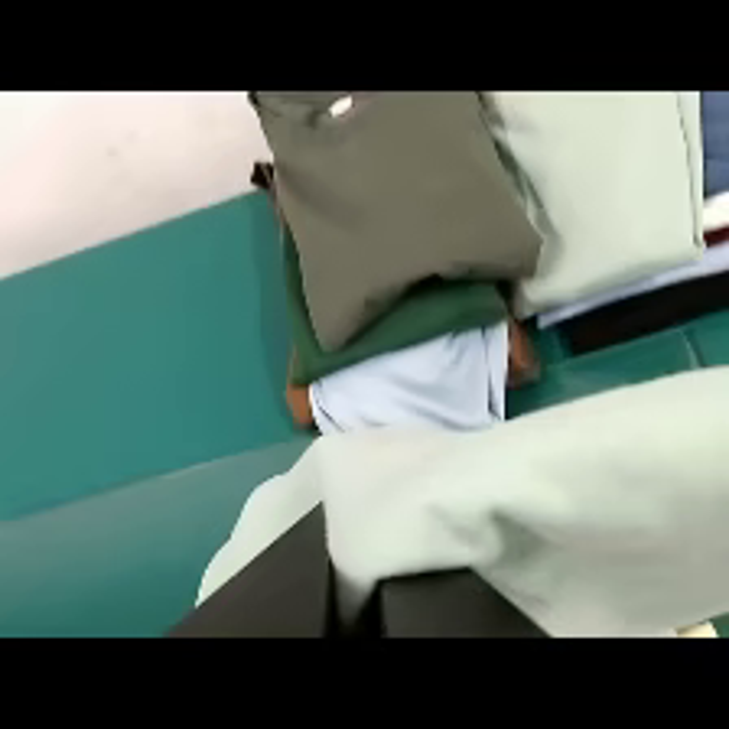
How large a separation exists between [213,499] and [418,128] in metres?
0.34

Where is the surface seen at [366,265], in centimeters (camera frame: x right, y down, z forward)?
(3.9, -10.9, 58.1)

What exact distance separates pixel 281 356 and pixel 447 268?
179 mm

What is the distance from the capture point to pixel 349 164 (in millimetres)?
607

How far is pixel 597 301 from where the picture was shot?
0.58m

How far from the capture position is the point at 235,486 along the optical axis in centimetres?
59.6

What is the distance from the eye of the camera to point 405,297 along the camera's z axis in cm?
58.4

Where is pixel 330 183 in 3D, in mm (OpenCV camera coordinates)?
(11, -180, 607)

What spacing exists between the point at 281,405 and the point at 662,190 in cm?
34.3

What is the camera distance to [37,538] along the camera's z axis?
0.63m

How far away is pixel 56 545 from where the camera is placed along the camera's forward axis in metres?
0.62

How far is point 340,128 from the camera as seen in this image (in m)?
0.62

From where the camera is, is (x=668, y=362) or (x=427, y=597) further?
(x=668, y=362)

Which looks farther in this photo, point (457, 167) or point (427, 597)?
point (457, 167)

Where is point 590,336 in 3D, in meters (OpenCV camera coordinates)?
(0.215, -0.053, 0.585)

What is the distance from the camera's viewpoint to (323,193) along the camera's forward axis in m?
0.61

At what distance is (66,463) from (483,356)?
38.7 centimetres

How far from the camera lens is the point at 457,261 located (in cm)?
56.0

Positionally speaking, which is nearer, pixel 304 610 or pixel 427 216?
pixel 304 610

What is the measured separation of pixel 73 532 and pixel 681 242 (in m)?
0.53

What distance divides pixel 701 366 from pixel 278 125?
0.39m
